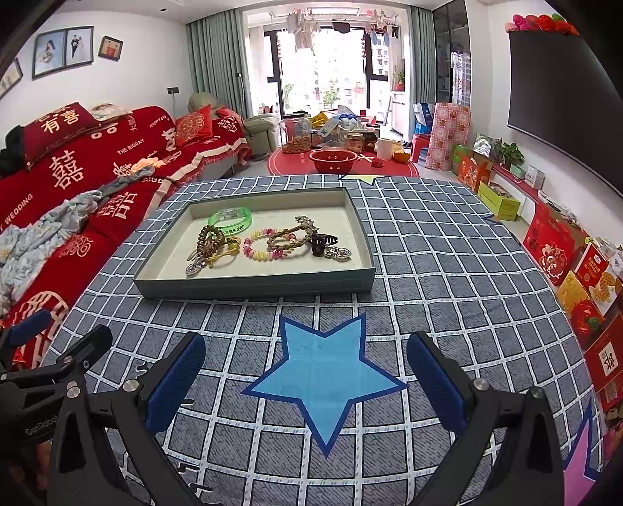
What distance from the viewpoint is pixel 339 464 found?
0.129 metres

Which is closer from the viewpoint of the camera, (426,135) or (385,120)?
(426,135)

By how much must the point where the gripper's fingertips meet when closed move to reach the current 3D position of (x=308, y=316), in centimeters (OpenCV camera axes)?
(0.2, 1.4, 10.7)

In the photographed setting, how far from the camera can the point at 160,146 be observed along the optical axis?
63.24 inches

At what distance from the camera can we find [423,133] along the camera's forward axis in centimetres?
242.5

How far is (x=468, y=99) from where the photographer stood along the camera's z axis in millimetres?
1638

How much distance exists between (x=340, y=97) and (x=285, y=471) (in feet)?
16.395

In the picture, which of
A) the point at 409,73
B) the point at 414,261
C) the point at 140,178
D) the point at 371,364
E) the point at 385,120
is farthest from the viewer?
the point at 385,120

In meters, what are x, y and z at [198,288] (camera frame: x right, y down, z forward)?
(-0.118, 0.025, 0.248)

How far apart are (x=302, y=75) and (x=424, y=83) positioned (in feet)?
7.677

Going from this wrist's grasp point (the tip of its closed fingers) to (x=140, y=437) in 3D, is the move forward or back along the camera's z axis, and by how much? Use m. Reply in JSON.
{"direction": "back", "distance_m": 0.089}

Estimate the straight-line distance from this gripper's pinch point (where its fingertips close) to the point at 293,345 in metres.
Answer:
0.094

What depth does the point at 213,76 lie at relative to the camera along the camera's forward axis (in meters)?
2.383

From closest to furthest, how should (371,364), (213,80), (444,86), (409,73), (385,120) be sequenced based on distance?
(371,364) → (444,86) → (409,73) → (213,80) → (385,120)

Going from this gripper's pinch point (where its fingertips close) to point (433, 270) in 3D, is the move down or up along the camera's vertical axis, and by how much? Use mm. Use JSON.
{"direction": "up", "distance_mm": 31}

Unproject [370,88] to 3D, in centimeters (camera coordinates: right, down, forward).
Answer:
(126.7, -343.5, 357.7)

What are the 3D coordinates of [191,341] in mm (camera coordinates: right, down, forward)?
(-48, 32, 90)

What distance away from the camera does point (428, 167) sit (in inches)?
86.88

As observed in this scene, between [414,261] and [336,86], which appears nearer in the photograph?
[414,261]

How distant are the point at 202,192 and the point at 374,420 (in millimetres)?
572

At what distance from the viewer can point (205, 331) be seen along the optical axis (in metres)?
0.229

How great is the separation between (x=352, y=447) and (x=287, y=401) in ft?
0.213

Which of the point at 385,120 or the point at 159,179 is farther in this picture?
the point at 385,120

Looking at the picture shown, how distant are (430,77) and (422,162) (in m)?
1.415

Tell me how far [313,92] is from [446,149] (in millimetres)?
2996

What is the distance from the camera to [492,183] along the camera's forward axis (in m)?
1.515

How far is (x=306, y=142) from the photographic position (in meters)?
1.136
